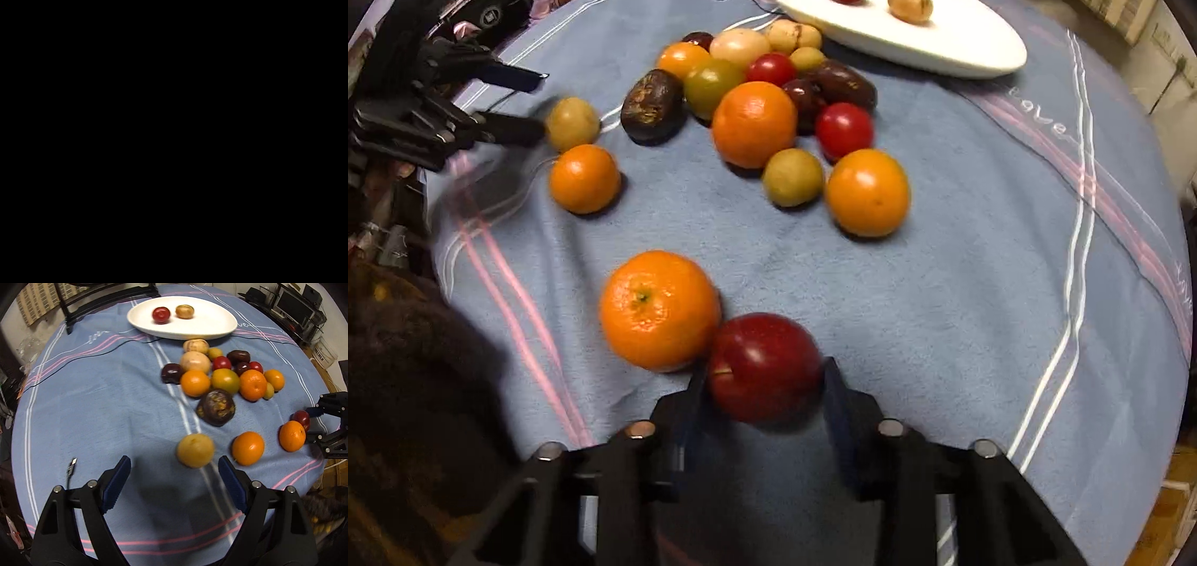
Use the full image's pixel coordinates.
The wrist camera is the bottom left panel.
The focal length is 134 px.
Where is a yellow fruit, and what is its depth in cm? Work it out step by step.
Pixel: (195, 450)
Edges: (178, 444), (213, 456)
Size in pixels = √((213 - 178)² + (456 - 444)²) = 37 px
True size ≈ 3.8 cm
Depth = focal length × true size / size in pixels = 134 × 3.8 / 37 = 13.8 cm
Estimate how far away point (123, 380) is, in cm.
18.5
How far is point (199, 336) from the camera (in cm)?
19.1
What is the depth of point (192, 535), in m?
0.110
